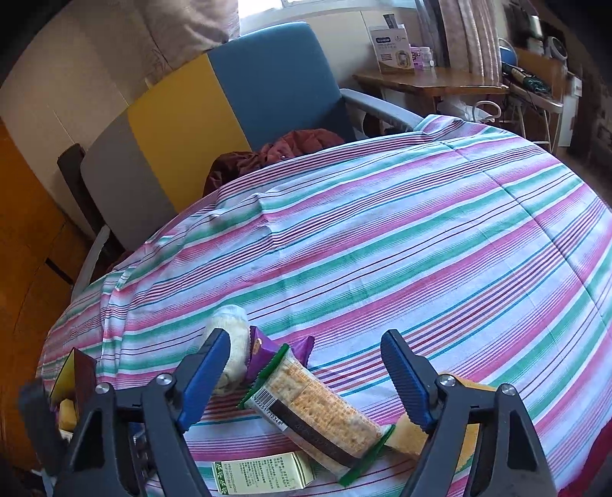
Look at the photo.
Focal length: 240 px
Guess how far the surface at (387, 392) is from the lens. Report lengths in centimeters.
About 15.7 cm
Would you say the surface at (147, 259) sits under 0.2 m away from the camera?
No
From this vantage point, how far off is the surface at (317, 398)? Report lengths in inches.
About 5.5 in
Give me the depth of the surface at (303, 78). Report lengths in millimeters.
About 609 mm
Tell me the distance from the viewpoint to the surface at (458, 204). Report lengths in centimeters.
About 23.8 cm
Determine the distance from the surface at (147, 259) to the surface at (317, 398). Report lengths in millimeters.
About 373 mm
